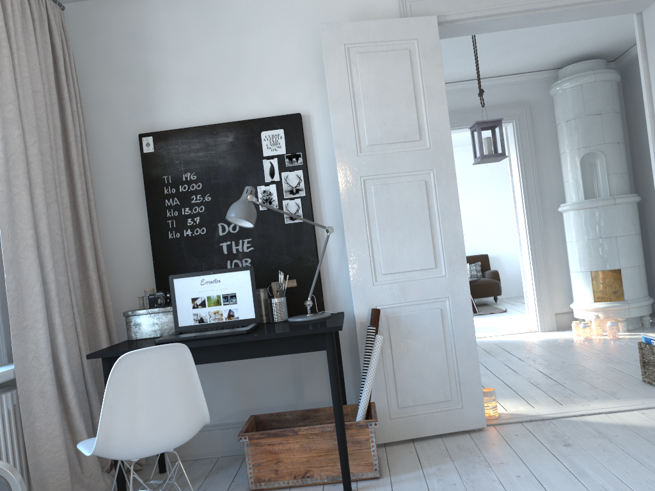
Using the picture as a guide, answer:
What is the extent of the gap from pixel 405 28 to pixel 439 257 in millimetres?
1292

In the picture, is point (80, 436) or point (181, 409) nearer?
point (181, 409)

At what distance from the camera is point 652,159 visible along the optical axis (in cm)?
348

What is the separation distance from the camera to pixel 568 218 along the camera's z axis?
231 inches

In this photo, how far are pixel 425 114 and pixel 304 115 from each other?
69 centimetres

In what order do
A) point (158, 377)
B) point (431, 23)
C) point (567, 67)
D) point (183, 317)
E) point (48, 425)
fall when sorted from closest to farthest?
point (158, 377) → point (48, 425) → point (183, 317) → point (431, 23) → point (567, 67)

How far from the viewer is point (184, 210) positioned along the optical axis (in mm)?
3265

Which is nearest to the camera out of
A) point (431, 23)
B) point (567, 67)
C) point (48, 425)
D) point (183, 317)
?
point (48, 425)

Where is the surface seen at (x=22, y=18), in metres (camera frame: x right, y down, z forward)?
(-1.49, -1.16, 2.78)

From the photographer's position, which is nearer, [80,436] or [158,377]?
[158,377]

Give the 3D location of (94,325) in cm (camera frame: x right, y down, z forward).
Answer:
(-124, 37, 301)

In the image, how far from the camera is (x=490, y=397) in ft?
10.9

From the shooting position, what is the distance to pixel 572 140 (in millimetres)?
5767

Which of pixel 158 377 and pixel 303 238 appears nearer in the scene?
pixel 158 377

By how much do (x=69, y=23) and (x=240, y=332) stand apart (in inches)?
86.4

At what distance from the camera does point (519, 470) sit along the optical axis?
2.57m

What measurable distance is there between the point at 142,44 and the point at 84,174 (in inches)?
33.4

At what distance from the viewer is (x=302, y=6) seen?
329cm

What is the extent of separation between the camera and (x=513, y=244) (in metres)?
10.2

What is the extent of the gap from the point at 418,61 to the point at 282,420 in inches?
82.6

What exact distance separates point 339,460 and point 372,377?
0.43 m

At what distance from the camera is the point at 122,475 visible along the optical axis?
8.51 feet

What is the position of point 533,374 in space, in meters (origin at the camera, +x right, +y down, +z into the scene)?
(1.57, 0.91, 4.34)
